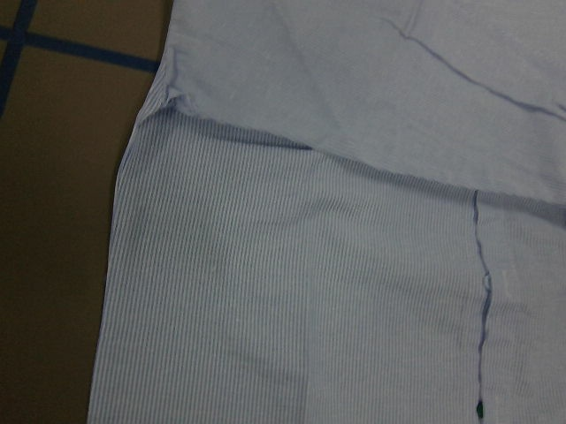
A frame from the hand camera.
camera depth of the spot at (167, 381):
25.3 cm
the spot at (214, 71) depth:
29.3 cm
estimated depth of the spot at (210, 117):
28.3 cm
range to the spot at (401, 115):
31.7 cm
